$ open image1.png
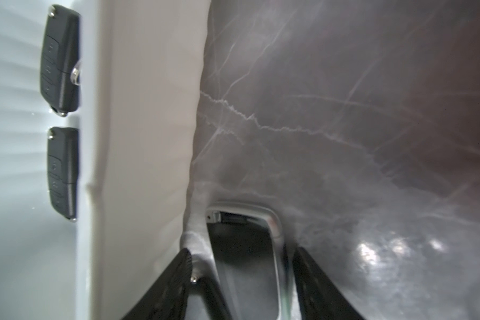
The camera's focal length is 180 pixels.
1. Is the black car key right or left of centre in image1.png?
left
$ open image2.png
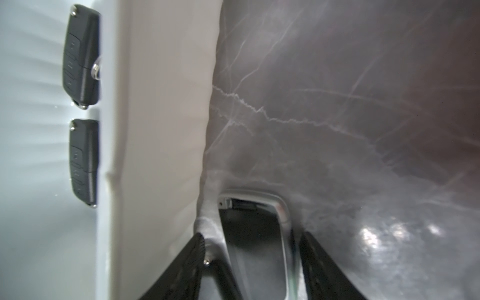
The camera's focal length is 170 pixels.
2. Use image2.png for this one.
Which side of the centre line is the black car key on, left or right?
left
